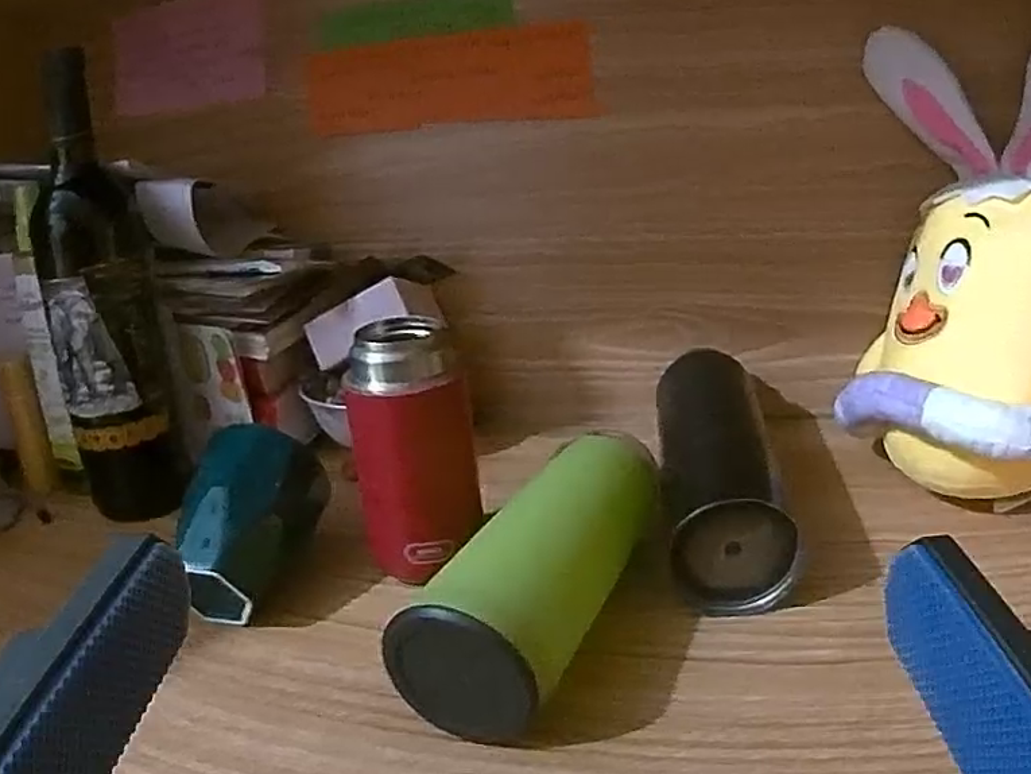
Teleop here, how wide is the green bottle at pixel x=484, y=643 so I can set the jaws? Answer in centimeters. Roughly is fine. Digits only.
6

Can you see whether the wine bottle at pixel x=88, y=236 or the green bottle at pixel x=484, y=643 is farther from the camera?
wine bottle

